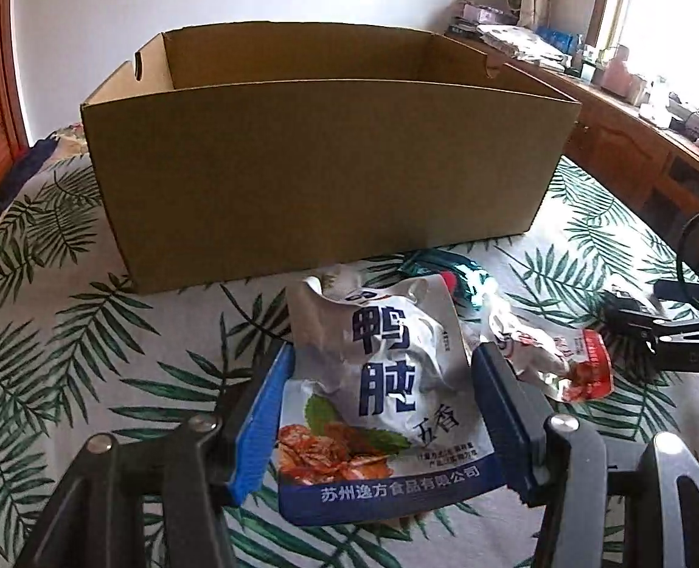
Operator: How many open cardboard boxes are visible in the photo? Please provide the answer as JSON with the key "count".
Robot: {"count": 1}
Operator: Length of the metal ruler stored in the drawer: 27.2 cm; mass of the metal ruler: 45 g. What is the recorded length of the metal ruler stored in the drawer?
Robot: 27.2 cm
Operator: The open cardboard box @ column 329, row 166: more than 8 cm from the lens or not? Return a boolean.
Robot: true
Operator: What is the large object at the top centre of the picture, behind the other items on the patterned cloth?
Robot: An open cardboard box
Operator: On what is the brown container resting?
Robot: The brown container is resting on a white cloth with a green leaf pattern.
